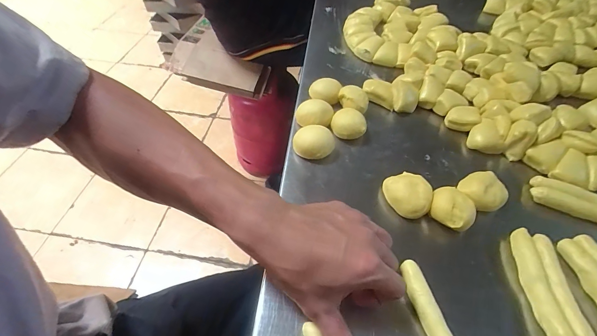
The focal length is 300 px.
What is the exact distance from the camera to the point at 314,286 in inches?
8.38

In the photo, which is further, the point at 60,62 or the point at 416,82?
the point at 416,82

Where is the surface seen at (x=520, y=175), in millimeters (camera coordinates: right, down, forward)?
(282, 10, 381)

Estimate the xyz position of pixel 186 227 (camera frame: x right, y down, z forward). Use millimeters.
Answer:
(-453, 242, 1216)

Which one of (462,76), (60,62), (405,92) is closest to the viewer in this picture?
(60,62)

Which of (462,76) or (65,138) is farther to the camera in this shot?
(462,76)

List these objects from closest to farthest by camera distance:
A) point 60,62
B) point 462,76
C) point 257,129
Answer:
point 60,62, point 462,76, point 257,129

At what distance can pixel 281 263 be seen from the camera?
0.212 m

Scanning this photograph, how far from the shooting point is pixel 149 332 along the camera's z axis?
1.309 ft

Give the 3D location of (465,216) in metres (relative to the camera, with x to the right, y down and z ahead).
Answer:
(0.162, 0.047, 0.290)

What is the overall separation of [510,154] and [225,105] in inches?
36.79

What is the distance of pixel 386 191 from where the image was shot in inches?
12.57

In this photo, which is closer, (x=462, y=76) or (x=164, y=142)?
(x=164, y=142)

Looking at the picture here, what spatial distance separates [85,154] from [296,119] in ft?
0.759

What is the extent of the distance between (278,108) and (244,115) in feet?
0.471

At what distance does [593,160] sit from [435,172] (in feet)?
0.582

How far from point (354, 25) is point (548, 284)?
471 mm

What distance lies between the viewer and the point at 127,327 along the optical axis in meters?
0.400

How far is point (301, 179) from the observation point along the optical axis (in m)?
0.343

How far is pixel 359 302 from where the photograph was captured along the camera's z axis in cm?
23.9

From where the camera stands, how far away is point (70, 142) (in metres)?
0.246

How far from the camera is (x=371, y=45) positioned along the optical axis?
0.507 m

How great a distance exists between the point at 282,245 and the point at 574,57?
0.604 metres
